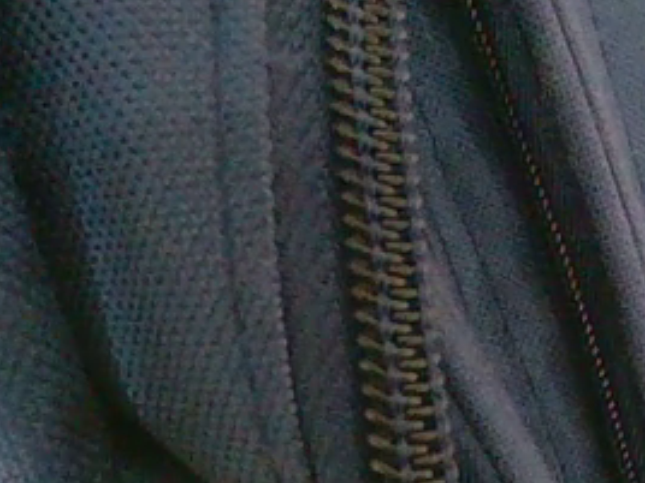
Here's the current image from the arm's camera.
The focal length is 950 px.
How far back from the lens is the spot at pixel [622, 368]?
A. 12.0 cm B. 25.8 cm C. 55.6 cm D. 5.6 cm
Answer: A. 12.0 cm
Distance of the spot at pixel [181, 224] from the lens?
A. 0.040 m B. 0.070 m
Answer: B. 0.070 m
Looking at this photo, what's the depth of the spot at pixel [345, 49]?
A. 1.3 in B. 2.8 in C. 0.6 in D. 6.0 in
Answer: B. 2.8 in
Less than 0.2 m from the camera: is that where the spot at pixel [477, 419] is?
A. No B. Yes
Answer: B. Yes
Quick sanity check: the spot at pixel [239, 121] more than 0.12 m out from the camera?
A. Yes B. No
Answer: B. No
